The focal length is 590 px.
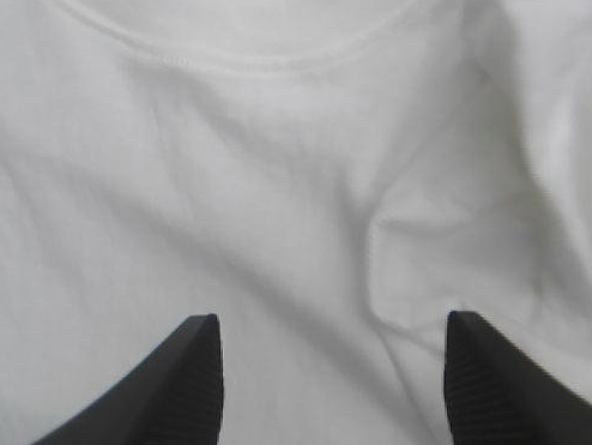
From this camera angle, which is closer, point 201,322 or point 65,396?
point 201,322

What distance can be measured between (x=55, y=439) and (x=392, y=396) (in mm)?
145

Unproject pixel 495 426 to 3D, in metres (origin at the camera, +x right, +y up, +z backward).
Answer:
(0.030, -0.031, -0.091)

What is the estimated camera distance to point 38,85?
8.89 inches

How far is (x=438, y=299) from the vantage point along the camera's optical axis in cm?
20.0

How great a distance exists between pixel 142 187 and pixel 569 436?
175 millimetres

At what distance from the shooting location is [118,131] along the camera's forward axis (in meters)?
0.220

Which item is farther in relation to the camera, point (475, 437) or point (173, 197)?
point (173, 197)

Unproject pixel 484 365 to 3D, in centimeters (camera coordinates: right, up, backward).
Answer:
(3.0, -2.3, -9.5)

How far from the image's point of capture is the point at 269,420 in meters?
0.222

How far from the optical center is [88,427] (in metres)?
0.082

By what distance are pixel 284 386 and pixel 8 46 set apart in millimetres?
164

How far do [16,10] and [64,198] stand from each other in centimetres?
7.3

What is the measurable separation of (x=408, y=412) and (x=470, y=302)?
0.044 metres

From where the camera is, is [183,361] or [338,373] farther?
[338,373]

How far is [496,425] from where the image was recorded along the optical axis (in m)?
0.090

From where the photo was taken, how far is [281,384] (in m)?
0.219

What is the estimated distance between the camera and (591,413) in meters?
0.080

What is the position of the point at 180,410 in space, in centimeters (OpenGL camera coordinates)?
(-1.8, -2.9, -9.5)

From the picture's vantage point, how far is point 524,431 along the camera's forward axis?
0.078m
